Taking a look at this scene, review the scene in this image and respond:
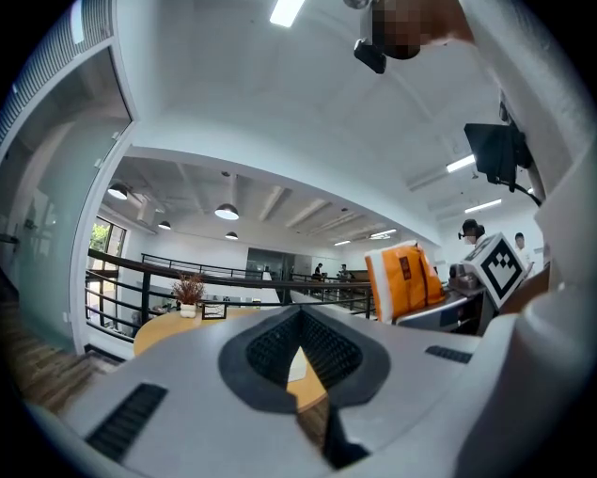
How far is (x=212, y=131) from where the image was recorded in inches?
48.12

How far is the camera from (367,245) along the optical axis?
5.744 meters

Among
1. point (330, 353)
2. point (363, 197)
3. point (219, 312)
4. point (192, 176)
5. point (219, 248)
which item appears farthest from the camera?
point (219, 248)

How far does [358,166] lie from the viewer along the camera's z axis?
215.4cm

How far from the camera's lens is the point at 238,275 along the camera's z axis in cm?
538.0

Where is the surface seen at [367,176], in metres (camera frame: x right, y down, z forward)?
(1.191, -1.085, 2.197)

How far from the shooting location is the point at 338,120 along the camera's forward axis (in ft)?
6.496

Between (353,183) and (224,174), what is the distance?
235.0 cm

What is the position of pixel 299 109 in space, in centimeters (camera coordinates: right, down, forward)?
(1.5, -210.8, 182.4)

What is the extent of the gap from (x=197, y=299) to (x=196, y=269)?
5.305 m

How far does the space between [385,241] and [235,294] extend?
637.3 cm

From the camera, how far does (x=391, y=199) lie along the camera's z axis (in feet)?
7.948

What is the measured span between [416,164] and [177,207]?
7.774 metres

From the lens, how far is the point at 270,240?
5966 mm

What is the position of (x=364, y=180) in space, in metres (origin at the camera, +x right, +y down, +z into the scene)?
(1.095, -0.978, 2.132)

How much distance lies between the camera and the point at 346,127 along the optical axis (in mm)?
2078

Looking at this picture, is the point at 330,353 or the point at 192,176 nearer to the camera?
the point at 330,353

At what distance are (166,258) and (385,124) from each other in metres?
7.545

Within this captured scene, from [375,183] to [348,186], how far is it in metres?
0.818

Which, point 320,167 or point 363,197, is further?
point 363,197

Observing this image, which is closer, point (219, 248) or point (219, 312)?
point (219, 312)

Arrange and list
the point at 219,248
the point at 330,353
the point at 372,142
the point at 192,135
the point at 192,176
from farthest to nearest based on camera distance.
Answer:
1. the point at 219,248
2. the point at 192,176
3. the point at 372,142
4. the point at 192,135
5. the point at 330,353

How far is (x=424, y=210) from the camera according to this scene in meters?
3.307
